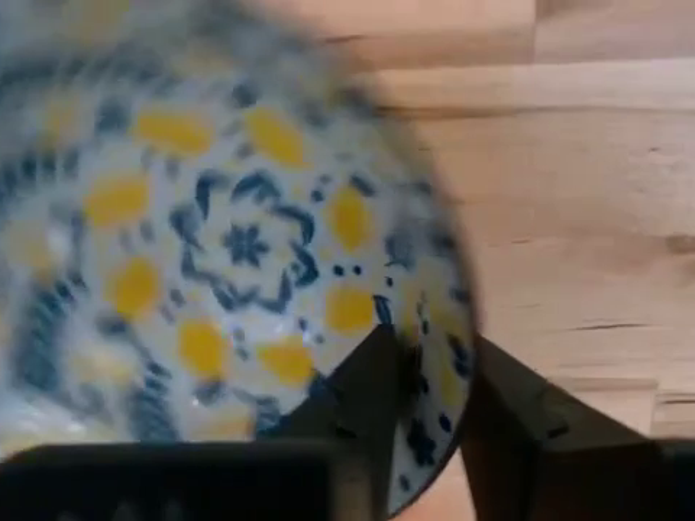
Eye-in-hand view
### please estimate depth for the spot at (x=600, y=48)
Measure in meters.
0.106 m.

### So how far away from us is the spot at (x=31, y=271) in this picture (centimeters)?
12.4 cm.

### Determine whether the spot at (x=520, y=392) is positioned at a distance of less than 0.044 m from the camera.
No.

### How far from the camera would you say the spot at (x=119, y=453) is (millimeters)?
35 mm.

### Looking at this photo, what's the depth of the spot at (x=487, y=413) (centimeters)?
7.1 cm.

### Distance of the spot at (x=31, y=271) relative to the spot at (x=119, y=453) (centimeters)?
11.0 cm.

